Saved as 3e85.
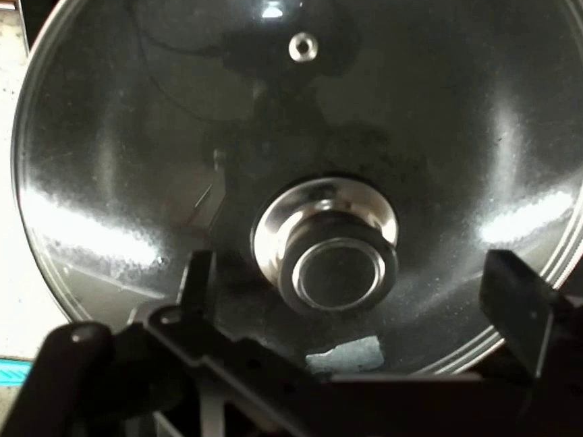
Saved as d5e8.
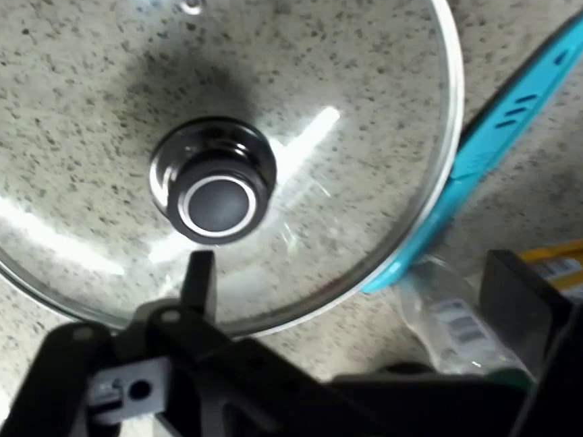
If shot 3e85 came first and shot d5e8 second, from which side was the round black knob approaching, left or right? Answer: right
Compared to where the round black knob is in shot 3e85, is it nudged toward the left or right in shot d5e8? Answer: left
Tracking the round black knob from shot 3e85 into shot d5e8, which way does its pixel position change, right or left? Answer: left
